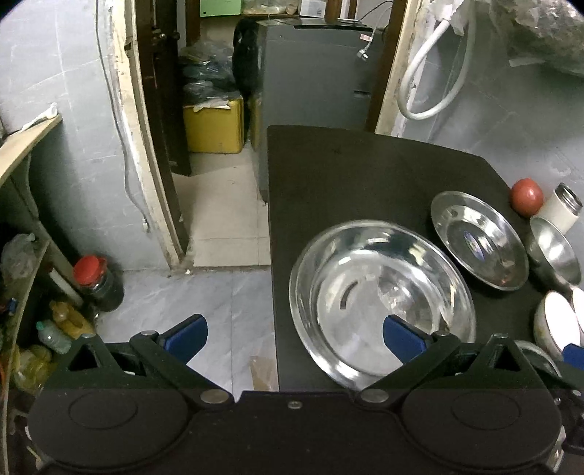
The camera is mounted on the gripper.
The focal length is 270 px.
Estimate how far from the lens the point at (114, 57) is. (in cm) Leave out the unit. 42.5
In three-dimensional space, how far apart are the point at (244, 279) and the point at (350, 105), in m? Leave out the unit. 0.835
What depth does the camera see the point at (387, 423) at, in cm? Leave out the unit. 4.8
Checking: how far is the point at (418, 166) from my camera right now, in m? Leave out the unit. 0.397
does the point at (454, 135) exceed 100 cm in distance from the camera No.
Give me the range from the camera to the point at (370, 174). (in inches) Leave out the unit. 14.2
